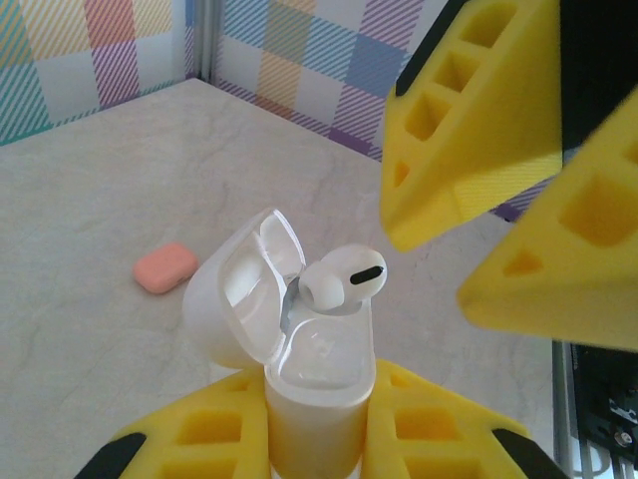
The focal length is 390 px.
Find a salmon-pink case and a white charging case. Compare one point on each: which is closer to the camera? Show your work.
Salmon-pink case: pixel (166, 265), depth ≈ 38.6 cm
White charging case: pixel (319, 364), depth ≈ 7.7 cm
Depths: 7.7 < 38.6
Closer to the camera: white charging case
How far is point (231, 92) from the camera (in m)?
0.829
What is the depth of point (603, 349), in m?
0.432
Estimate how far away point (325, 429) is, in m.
0.068
